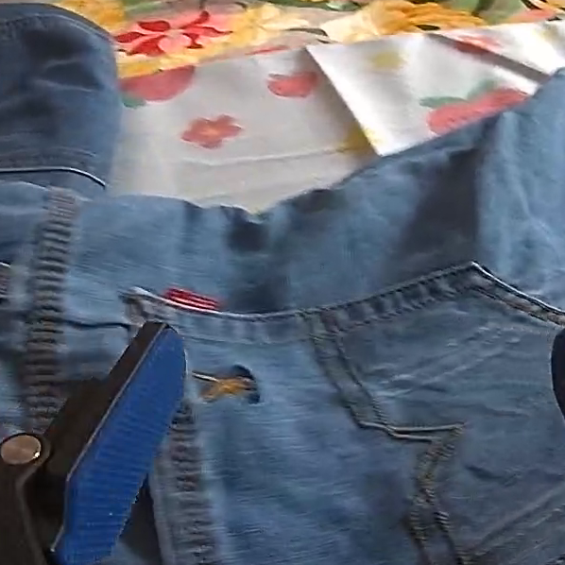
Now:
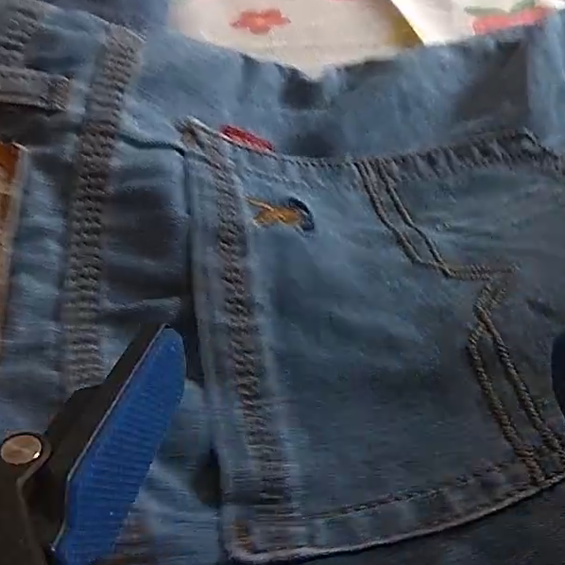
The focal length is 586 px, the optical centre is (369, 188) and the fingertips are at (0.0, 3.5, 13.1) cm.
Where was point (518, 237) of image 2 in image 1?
[463, 389]
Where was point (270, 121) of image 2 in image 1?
[216, 271]
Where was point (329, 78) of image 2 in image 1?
[274, 217]
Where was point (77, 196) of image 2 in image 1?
[30, 382]
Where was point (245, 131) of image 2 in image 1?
[190, 291]
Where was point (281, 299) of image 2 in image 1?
[229, 474]
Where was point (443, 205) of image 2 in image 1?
[390, 355]
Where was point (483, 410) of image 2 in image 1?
out of view
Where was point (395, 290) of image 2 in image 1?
[340, 457]
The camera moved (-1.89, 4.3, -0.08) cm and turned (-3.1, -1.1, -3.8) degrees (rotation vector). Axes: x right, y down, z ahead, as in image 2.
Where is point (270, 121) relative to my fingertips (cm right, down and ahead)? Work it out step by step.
In image 1: (216, 271)
Lens distortion: small
With the camera's turn undone = (216, 271) rotated by (3.1, 1.1, 3.8) degrees = (225, 229)
Shift in y = 229 - 121 = 108 px
Pixels from centre = 229 - 188 = 41 px
Depth = (focal length × move down - pixels from centre × move ahead) / shift = (586 × 4.3 - 41 × (-0.08)) / 108 = (2519.8 - (-3.28)) / 108 = 2523.08 / 108 = 23.4 cm
Right of the camera = (x - centre x) × depth / focal length = (270 - 369) × 23.4 / 586 = -4.0 cm
Down from the camera = (y - centre y) × depth / focal length = (121 - 188) × 23.4 / 586 = -2.7 cm
Offset = (right, down, depth) - fingertips = (-4.0, -2.7, 23.4) - (0.0, 3.5, 13.1) = (-4.0, -6.2, 10.3) cm
Between the fingers? no
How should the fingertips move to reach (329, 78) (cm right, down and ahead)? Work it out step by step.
In image 1: (274, 217)
Lens distortion: small
With the camera's turn undone = (274, 217) rotated by (3.1, 1.1, 3.8) degrees = (285, 179)
Shift in y = 179 - 78 = 101 px
Pixels from centre = 179 - 188 = -9 px
Depth = (focal length × move down - pixels from centre × move ahead) / shift = (586 × 4.3 - (-9) × (-0.08)) / 101 = (2519.8 - 0.72) / 101 = 2519.08 / 101 = 24.9 cm
Right of the camera = (x - centre x) × depth / focal length = (329 - 369) × 24.9 / 586 = -1.7 cm
Down from the camera = (y - centre y) × depth / focal length = (78 - 188) × 24.9 / 586 = -4.7 cm
Offset = (right, down, depth) - fingertips = (-1.7, -4.7, 24.9) - (0.0, 3.5, 13.1) = (-1.7, -8.2, 11.8) cm
Between the fingers? no
